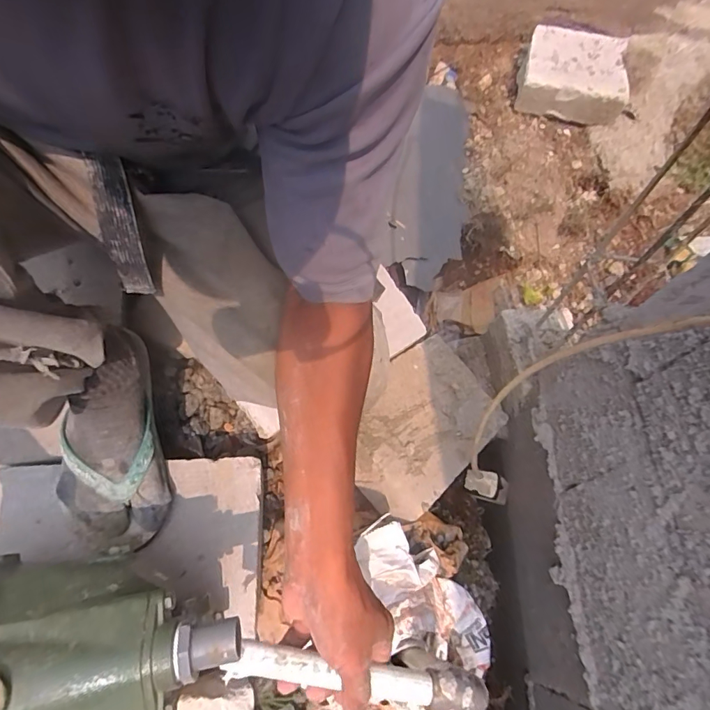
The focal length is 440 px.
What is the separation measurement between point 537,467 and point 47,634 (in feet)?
1.940

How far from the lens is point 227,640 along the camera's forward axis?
30.7cm

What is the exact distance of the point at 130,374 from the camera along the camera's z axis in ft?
1.471

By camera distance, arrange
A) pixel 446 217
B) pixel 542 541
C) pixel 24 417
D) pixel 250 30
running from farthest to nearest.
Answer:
pixel 446 217 > pixel 542 541 > pixel 24 417 > pixel 250 30

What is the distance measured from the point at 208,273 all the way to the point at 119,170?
11.3cm

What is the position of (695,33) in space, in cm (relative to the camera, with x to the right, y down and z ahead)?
(70.9, -67.1, 90.8)

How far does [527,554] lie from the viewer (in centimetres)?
66.8

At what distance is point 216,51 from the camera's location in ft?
0.637

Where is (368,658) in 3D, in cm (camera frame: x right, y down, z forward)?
(1.0, 22.3, 32.1)

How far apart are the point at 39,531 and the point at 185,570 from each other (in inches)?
6.40

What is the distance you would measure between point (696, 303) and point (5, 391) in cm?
54.5

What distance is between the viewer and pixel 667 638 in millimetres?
387

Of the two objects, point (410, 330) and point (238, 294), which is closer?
point (238, 294)

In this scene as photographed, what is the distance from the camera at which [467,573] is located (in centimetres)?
64.6

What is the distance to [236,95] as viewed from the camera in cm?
21.7

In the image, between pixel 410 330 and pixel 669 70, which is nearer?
pixel 410 330

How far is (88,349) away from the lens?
356 mm

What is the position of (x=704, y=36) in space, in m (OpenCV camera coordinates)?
(0.724, -0.660, 0.904)

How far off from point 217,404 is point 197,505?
0.634 ft

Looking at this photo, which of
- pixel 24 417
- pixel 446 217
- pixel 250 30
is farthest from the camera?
pixel 446 217

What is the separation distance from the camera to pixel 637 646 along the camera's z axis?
424mm

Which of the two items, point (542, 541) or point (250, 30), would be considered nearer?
point (250, 30)

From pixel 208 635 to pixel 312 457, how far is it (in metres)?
0.141
